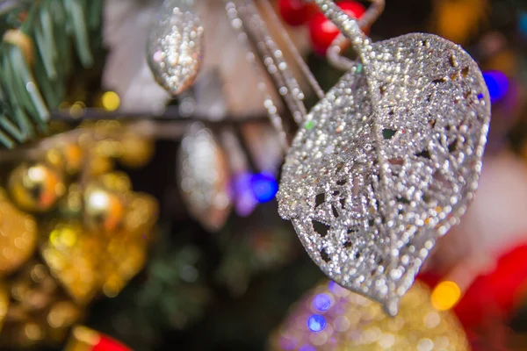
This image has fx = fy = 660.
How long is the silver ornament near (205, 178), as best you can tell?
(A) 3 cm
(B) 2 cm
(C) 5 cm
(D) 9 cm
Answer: A
